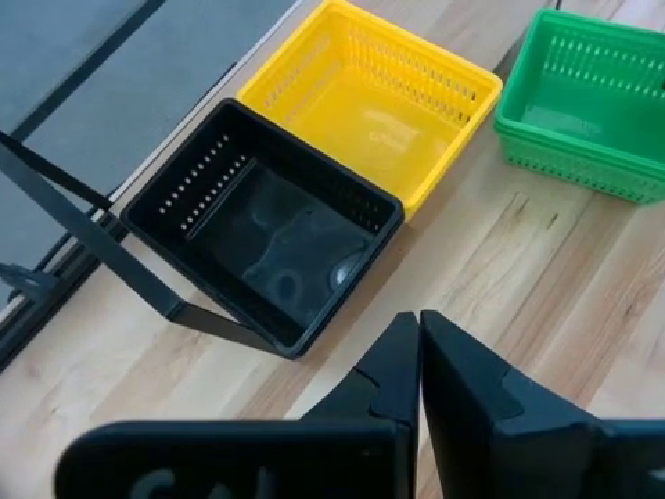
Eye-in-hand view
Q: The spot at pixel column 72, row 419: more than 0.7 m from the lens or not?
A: No
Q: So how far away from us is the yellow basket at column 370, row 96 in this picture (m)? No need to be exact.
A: 0.40 m
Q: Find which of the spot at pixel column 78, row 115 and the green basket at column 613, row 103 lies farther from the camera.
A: The spot at pixel column 78, row 115
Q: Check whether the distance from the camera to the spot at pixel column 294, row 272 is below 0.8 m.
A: Yes
